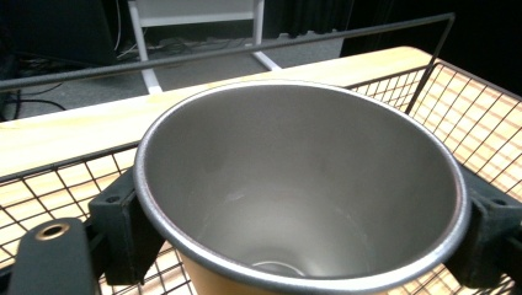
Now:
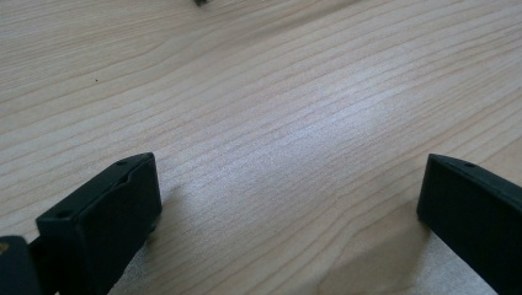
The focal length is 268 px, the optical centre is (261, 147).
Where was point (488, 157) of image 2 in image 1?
out of view
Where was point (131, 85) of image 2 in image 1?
out of view
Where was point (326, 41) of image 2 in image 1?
out of view
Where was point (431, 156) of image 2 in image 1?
on the gripper
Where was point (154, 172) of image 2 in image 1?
on the gripper
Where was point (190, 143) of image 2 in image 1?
out of view
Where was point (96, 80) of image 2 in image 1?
out of view
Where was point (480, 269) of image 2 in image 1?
on the gripper
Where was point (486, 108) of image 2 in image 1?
out of view
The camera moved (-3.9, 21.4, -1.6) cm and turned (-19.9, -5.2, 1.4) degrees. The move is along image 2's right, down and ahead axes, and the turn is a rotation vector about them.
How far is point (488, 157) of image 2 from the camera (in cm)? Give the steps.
Match in image 1: out of view, so can't triangulate
Depth by eye ≈ 10.7 cm
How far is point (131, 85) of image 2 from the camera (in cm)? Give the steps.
Match in image 1: out of view, so can't triangulate
Depth by eye ≈ 12.3 cm
